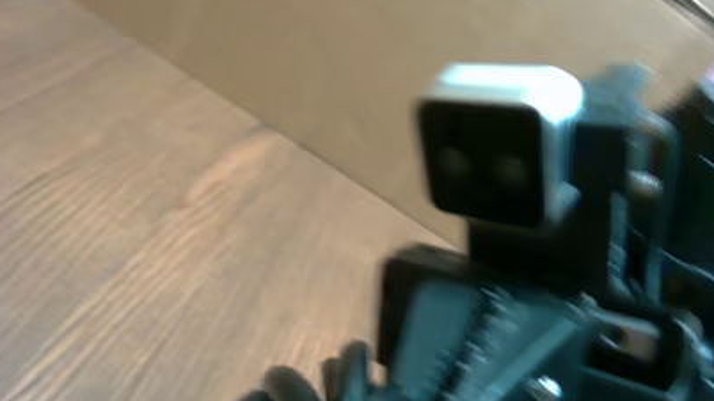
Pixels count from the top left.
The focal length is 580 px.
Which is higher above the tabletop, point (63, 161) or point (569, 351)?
Point (569, 351).
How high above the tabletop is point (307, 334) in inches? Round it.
0 in.
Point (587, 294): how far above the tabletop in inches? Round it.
14 in.
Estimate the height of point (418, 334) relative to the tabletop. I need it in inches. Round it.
13 in.
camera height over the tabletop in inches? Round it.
17 in.
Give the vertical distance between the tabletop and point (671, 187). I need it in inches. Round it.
15 in.
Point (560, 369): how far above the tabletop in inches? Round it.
14 in.
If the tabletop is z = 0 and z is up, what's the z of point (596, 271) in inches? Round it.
14 in.
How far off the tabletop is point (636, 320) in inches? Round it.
14 in.
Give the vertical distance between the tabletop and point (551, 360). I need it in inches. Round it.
14 in.
